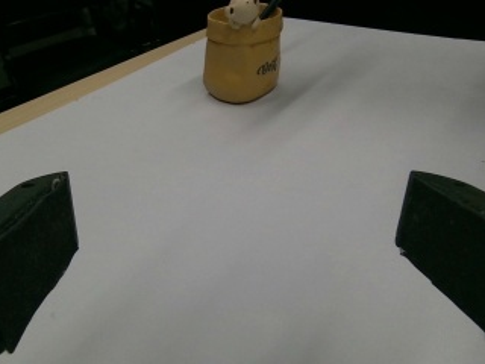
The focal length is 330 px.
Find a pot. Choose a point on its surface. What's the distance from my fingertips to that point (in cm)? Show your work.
Where the fingertips would meet: at (241, 204), depth ≈ 11.4 cm
Pot: at (243, 58), depth ≈ 31.1 cm
Forward = object depth − fingertip depth = 31.1 − 11.4 = 19.7 cm
Right of the fingertips ≈ 1.8 cm
Down from the fingertips ≈ -12.5 cm
Total distance = √(forward² + right² + down²) = √(19.7² + 1.8² + (-12.5)²) = 23.4 cm
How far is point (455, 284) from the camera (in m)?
0.08
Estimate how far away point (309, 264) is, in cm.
19.0
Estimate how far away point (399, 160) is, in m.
0.26
